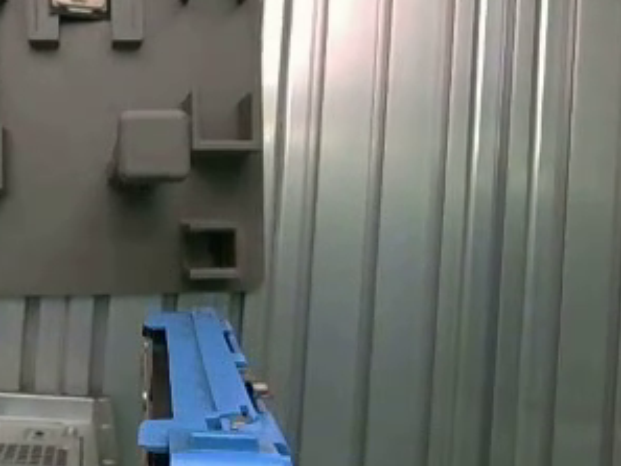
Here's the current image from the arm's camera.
Q: farther from camera: the spot at pixel (95, 446) than the spot at pixel (308, 13)?
A: No.
Q: camera to the spot at pixel (316, 375) distance pls
(Unit: cm) Roughly is fine.
A: About 50 centimeters.
Q: How far from the camera would you say the spot at pixel (323, 268) is? (Unit: cm) Roughly is fine.
A: About 50 centimeters.
